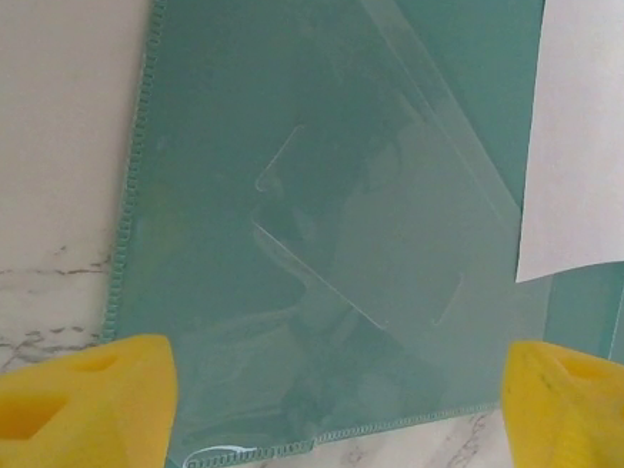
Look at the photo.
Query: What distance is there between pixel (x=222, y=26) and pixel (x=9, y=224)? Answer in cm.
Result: Approx. 6.8 cm
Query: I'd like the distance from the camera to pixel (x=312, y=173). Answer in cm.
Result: Approx. 16.3 cm
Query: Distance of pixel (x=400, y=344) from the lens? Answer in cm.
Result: Approx. 20.1 cm
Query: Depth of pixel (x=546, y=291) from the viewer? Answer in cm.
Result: Approx. 24.7 cm
